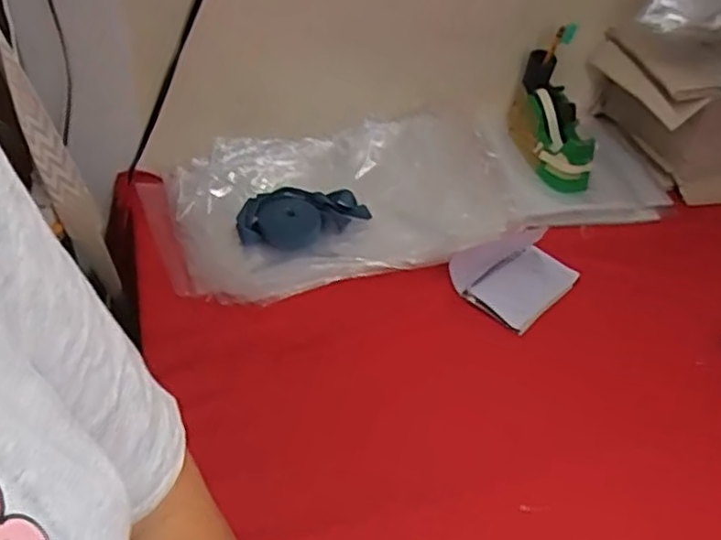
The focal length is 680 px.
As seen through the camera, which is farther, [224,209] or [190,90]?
[190,90]

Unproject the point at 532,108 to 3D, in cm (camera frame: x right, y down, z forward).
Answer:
(26.3, -24.7, 102.3)

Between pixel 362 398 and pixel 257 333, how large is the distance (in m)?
0.143

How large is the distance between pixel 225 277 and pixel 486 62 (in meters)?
0.521

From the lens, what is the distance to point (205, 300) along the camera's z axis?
80.8 centimetres

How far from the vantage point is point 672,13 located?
2.925 feet

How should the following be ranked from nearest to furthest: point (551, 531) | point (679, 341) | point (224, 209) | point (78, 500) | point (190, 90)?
point (78, 500)
point (551, 531)
point (679, 341)
point (224, 209)
point (190, 90)

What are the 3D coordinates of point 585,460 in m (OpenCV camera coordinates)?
(0.223, 0.189, 0.661)

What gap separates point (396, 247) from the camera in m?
0.875

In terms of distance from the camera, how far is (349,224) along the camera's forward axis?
899 millimetres

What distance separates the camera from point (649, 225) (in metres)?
0.958

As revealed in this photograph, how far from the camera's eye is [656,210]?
0.974 meters

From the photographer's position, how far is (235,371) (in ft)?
2.362

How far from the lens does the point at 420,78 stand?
111.5 cm

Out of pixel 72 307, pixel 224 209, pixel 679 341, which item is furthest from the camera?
pixel 224 209

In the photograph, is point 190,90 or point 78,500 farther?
point 190,90

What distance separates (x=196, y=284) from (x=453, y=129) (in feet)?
1.373

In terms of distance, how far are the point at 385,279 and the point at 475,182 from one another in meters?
0.190

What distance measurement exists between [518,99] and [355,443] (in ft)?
2.091

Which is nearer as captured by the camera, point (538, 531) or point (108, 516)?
point (108, 516)

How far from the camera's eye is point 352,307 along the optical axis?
0.787m

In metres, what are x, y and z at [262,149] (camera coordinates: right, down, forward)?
(-0.142, -0.175, 0.989)

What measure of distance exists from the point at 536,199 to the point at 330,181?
295 mm
